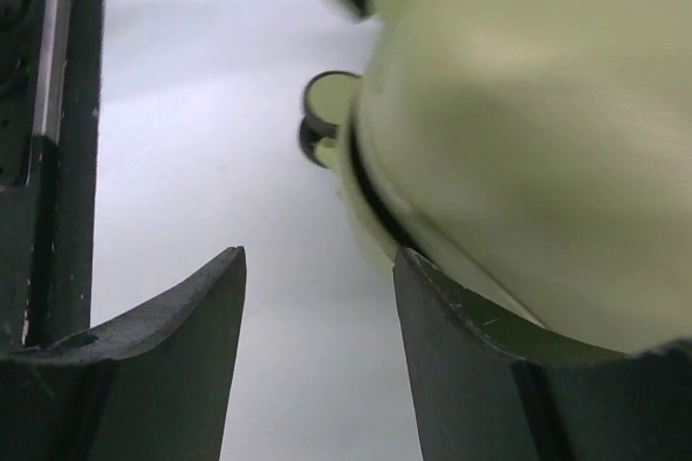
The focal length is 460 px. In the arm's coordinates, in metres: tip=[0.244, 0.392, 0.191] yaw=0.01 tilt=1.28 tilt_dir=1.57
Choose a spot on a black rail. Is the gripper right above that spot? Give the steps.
Black rail: pixel (42, 226)
Going straight down, the gripper lands at: (313, 326)
Error right in the picture: about -0.197 m
Error up in the picture: about 0.070 m
Picture right, in the arm's axes = (cos(yaw), sin(yaw)) = (cos(0.01), sin(0.01)) = (1.000, 0.010)
Picture up, in the arm's axes = (-sin(yaw), cos(yaw)) = (-0.010, 1.000)
Move = error right * picture right + error up * picture up = -0.197 * (1.000, 0.010) + 0.070 * (-0.010, 1.000) = (-0.198, 0.068) m
Goal = tip + move = (0.244, 0.392) + (-0.198, 0.068) = (0.046, 0.460) m
Length of the move = sqrt((-0.198)^2 + 0.068^2) = 0.209 m
Lined up (within 0.02 m)? 0.209 >= 0.02, so no
